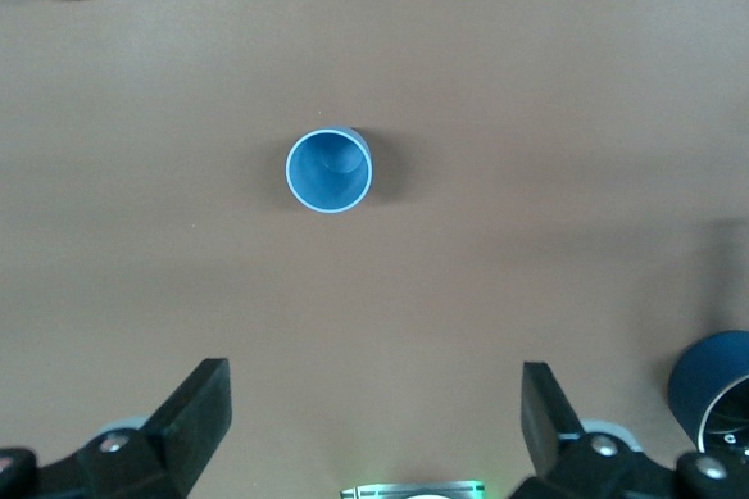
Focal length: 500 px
**Relative to the gripper's current aim, how far over and up or down is the light-blue cup at (328, 166) in cm? Return JSON. Count left and up as positive.**
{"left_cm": 8.1, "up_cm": 4.4}

**How far should I advance the hand so its fingertips are level with the light-blue cup at (328, 166) in cm? Return JSON.**
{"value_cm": 40.6}

